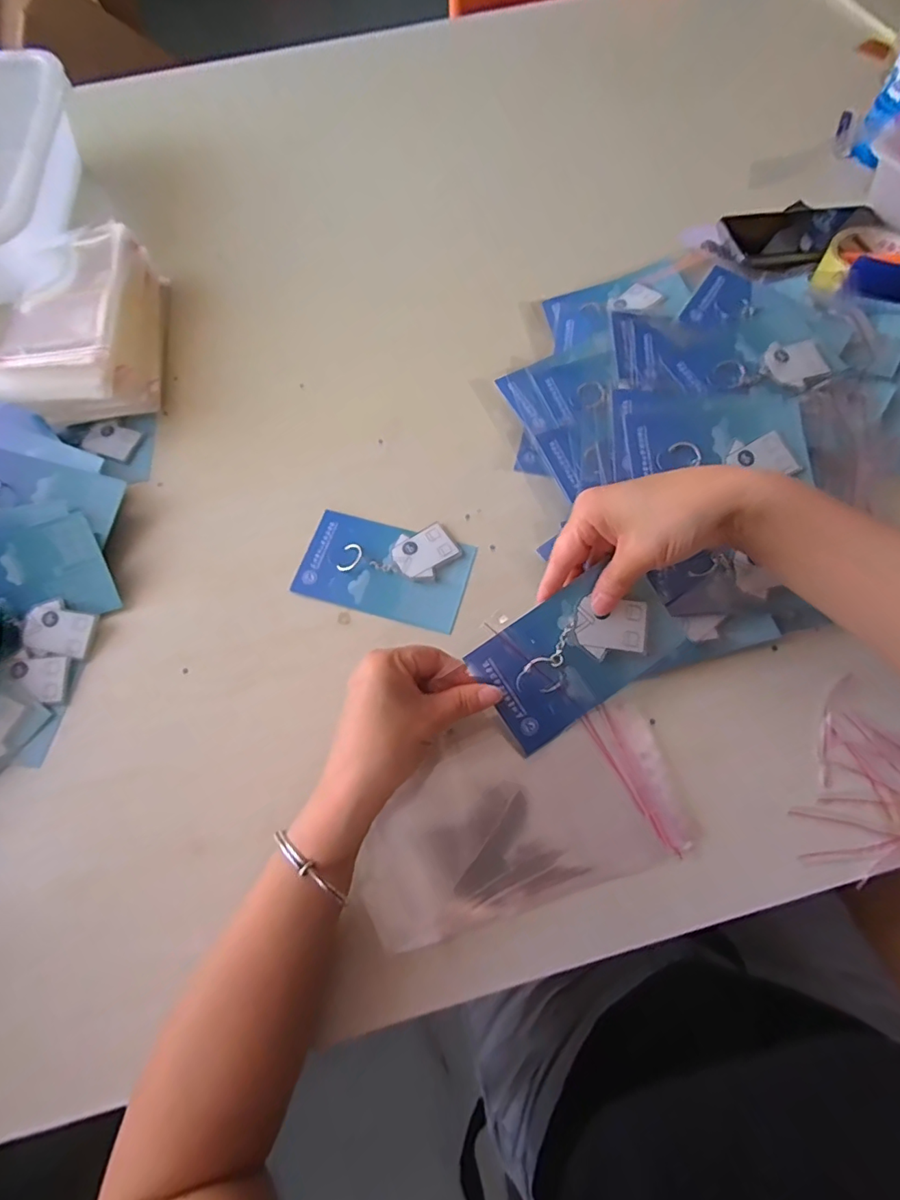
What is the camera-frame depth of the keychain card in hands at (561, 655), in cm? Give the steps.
Opposite edges: (498, 715), (659, 599)
True size across the line of sight ≈ 13.3 cm
Size in the image = √((659 - 498)² + (715 - 599)²) = 198 px
Focal length ≈ 520 px
Depth = focal length × true size / size in the image = 520 × 13.3 / 198 = 34.9 cm
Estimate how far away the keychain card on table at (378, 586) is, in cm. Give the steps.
Opposite edges: (306, 550), (465, 592)
True size across the line of sight ≈ 13.5 cm
Size in the image = √((465 - 306)² + (592 - 550)²) = 164 px
Depth = focal length × true size / size in the image = 520 × 13.5 / 164 = 42.8 cm
